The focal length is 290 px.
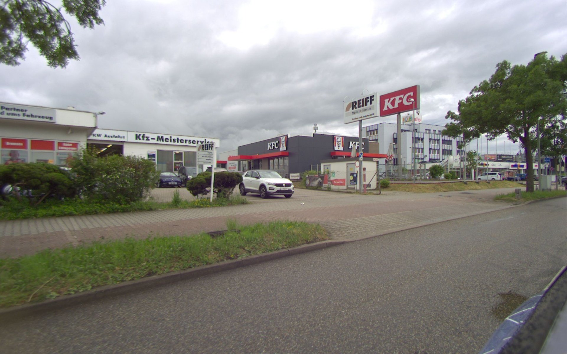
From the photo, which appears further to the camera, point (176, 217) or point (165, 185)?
point (165, 185)

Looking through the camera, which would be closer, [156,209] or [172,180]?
[156,209]

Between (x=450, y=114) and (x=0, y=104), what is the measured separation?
27288mm

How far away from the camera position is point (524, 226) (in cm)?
857

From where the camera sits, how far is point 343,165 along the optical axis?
26.4 meters

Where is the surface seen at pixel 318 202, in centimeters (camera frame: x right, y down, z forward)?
(175, 127, 1329)

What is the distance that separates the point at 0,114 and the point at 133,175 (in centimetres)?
1153

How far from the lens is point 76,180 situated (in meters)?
9.56

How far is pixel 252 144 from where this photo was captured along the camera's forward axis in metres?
46.4

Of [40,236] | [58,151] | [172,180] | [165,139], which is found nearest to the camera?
[40,236]

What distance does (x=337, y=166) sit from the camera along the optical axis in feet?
88.7

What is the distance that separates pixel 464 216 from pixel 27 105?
21844 mm

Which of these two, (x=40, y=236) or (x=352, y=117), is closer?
(x=40, y=236)

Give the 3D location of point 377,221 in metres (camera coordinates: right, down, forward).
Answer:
(2.90, 1.38, 8.68)

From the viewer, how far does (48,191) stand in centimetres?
901

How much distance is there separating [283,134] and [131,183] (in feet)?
96.9

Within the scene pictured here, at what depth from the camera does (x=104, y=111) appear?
18042mm

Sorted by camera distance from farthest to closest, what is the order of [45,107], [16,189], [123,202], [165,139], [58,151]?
[165,139], [58,151], [45,107], [123,202], [16,189]

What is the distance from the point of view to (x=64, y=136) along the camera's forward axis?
59.0 feet

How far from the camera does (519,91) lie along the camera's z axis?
16732 mm

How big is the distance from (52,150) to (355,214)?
1819cm

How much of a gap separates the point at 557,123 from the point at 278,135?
2771 centimetres

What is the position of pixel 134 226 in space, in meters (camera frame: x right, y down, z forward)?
(-3.57, 1.26, 7.21)
